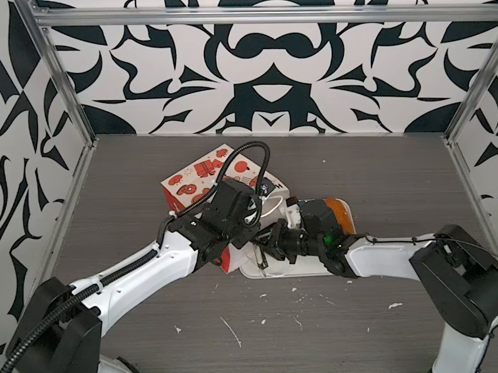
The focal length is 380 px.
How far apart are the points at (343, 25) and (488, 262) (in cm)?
70.2
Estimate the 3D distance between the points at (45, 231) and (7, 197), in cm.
18.6
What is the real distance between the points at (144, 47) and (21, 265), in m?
0.64
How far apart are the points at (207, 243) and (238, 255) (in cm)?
35.7
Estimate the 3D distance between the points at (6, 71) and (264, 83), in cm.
64.2
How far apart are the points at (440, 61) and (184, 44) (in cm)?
71.5
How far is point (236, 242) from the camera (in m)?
0.78
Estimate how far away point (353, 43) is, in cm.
103.4
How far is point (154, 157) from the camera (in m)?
1.25
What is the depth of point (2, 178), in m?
0.86
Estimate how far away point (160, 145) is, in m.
1.25
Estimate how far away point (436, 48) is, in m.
1.05
